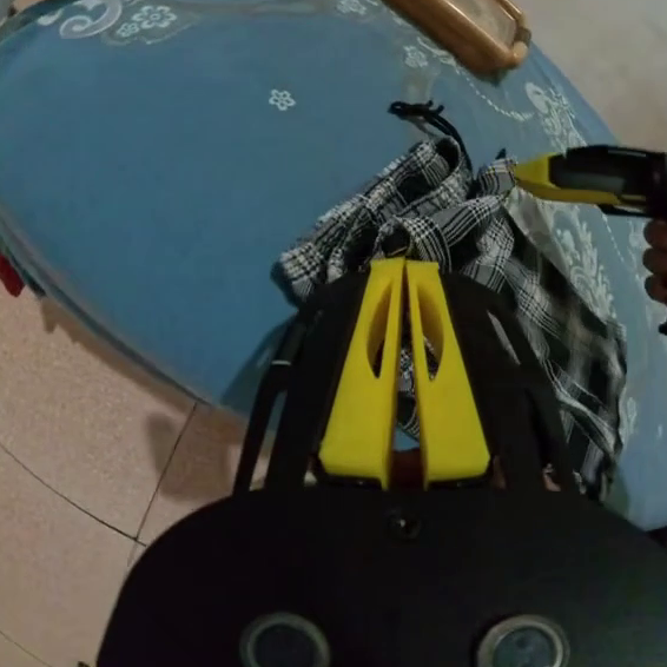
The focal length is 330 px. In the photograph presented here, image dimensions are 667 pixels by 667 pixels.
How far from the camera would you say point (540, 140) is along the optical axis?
1.533ft

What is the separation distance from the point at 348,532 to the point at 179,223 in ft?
0.746

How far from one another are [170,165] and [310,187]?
116 mm

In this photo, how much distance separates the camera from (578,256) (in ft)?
1.442

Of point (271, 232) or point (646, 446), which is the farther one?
point (646, 446)

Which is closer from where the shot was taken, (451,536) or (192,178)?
(451,536)

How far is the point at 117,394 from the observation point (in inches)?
27.67

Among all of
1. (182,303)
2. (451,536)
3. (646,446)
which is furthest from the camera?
(646,446)

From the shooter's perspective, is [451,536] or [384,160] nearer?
[451,536]

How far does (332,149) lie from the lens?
0.915 ft

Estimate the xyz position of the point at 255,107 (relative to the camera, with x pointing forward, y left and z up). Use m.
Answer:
(0.253, 0.080, 0.196)

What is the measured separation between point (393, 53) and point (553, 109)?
0.486 metres

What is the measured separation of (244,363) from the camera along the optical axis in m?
0.224

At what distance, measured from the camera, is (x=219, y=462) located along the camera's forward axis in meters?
0.783

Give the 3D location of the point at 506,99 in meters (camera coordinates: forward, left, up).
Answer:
(0.449, -0.303, 0.425)

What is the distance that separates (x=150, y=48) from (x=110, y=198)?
0.164m

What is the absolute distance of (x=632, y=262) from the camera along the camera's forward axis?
1.812 ft

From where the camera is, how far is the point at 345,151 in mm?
284

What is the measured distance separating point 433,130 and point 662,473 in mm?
834

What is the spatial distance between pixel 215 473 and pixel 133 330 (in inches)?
26.80

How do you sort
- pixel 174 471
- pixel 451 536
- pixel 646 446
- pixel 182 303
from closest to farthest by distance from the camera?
pixel 451 536 < pixel 182 303 < pixel 646 446 < pixel 174 471

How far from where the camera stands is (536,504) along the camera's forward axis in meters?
0.050

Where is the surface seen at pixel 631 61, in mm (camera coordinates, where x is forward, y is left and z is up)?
(1227, -2181, 2007)
